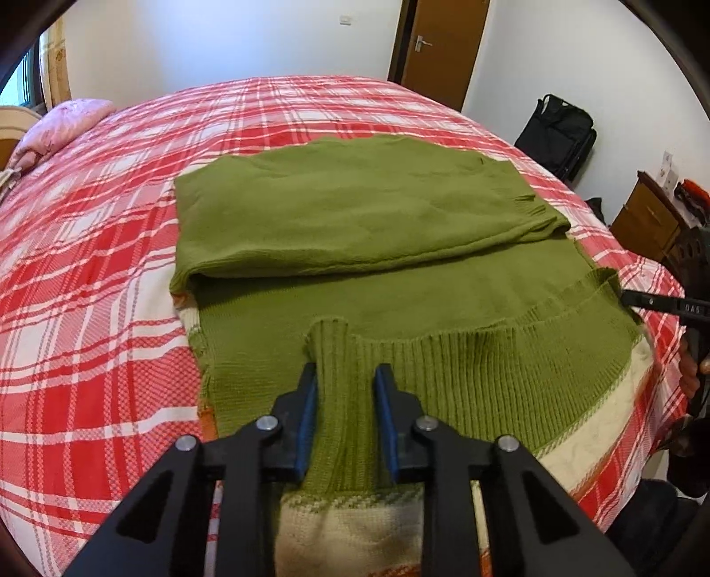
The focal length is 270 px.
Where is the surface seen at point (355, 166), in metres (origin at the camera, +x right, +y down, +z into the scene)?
(0.004, -0.142, 0.253)

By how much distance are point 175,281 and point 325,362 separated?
9.9 cm

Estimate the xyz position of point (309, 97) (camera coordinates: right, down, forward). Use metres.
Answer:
(-0.101, -0.508, 0.518)

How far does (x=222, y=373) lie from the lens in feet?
0.383

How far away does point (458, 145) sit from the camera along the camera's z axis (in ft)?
1.348

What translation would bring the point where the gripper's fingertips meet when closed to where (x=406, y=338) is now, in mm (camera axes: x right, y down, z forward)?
(29, -18, 14)

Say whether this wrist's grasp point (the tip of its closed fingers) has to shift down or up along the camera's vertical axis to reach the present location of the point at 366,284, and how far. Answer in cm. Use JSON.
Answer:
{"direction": "up", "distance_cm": 4.8}

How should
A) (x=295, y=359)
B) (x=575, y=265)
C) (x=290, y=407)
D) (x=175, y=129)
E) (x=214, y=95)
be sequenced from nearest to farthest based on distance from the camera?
(x=290, y=407) → (x=295, y=359) → (x=575, y=265) → (x=175, y=129) → (x=214, y=95)

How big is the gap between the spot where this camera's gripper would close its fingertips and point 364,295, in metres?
0.051

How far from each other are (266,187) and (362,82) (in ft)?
3.058

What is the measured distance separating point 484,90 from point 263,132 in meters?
2.615

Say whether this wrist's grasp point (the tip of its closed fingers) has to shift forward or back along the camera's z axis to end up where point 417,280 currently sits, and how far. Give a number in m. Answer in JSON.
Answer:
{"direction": "forward", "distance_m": 0.042}

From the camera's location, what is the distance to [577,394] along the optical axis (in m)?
0.123

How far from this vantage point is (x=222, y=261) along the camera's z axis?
141mm

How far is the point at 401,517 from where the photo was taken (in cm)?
9.3

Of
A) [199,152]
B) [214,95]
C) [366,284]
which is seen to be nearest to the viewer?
[366,284]

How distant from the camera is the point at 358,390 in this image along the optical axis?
11.8 centimetres

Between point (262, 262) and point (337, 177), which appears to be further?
point (337, 177)

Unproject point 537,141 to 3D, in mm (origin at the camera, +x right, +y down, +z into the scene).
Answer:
(1329, -1182, 1358)

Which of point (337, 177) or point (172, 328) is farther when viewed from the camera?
point (337, 177)

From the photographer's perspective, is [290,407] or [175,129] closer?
[290,407]

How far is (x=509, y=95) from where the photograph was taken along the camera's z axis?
151.5cm

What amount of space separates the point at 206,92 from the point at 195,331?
3.168 ft

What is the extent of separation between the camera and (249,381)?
0.119m

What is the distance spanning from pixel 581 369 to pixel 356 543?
172 mm

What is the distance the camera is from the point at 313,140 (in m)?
0.291

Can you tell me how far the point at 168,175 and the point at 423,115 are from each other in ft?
1.853
